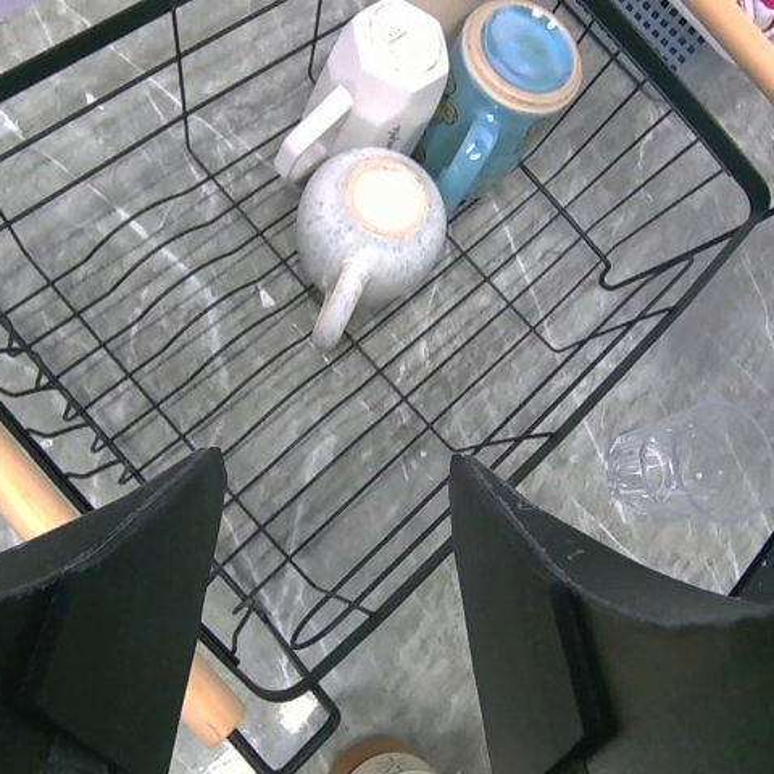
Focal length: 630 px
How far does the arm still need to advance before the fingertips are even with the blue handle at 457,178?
0.284 metres
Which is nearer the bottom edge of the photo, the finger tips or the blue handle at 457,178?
The finger tips
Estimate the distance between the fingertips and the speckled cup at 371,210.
0.259 metres
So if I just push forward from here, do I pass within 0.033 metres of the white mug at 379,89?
Nope
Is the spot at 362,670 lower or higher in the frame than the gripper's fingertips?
Lower
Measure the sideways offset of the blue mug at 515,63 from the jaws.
Right: 0.097 metres
